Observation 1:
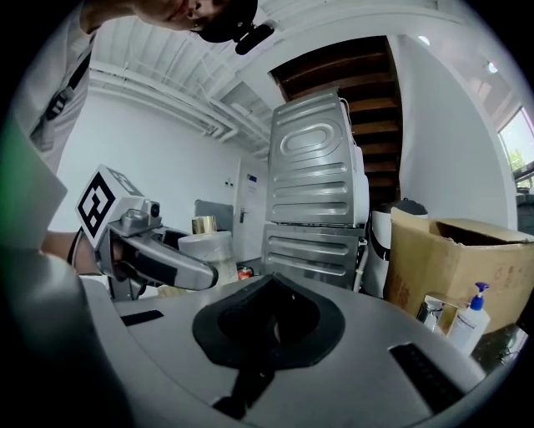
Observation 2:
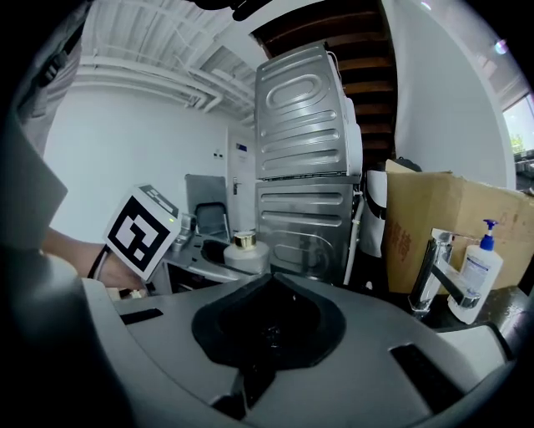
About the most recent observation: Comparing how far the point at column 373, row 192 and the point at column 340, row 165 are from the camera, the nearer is the point at column 340, row 165.
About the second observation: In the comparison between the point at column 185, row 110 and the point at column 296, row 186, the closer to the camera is the point at column 296, row 186.
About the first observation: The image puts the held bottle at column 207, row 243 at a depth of 0.1 m.
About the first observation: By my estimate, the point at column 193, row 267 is 0.1 m from the camera.
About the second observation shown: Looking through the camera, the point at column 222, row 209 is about 1.9 m away.
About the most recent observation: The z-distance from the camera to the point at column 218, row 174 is 2.0 m.
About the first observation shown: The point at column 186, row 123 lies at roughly 1.5 m from the camera.
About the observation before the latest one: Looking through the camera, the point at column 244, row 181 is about 2.5 m away.
